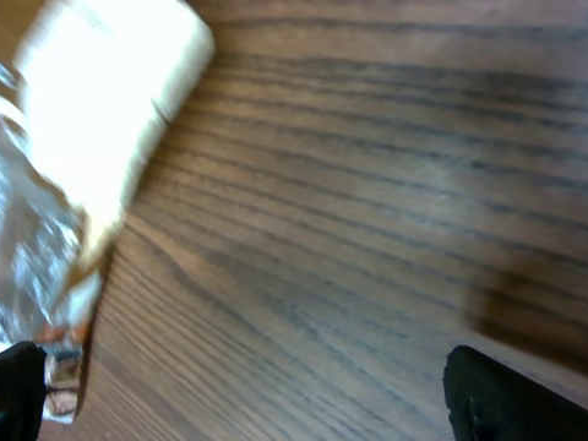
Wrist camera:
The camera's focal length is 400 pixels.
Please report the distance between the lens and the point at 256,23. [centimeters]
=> 12.5 cm
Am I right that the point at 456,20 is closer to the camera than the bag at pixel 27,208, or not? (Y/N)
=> Y
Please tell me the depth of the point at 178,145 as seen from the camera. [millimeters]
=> 146 mm
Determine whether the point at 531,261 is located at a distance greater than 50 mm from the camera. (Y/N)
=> Y
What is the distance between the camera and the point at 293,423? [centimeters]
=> 14.2 cm
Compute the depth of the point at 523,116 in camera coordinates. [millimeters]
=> 100 mm
